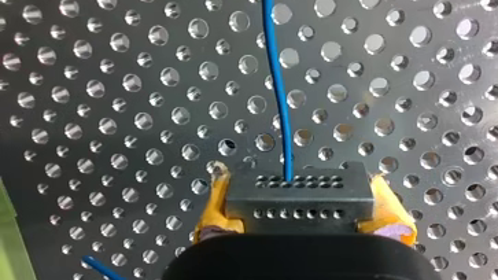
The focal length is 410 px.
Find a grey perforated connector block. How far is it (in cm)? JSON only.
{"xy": [317, 203], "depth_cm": 11.0}
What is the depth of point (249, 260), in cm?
7.3
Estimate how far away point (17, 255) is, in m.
0.251
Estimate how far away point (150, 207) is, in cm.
23.2
